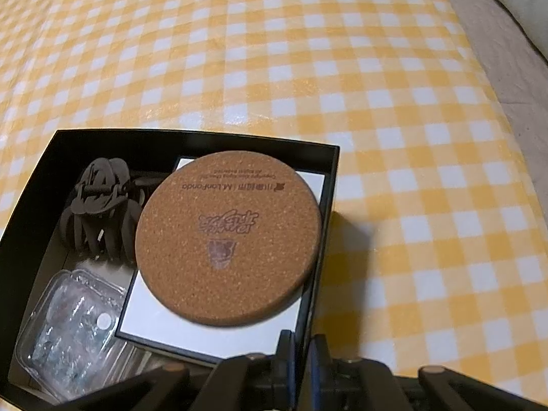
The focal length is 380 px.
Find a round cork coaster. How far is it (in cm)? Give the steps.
Location: (229, 234)
Edges: (161, 303), (294, 171)
Size in pixels = √((294 - 161)² + (303 - 171)²) = 187 px
True size ≈ 9.6 cm
Distance from the camera = focal length × true size / size in pixels = 380 × 9.6 / 187 = 19.5 cm
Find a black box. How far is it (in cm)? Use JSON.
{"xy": [29, 250], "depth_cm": 19.9}
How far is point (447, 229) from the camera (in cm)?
24.2
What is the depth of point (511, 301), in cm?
21.9
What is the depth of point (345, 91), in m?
0.289
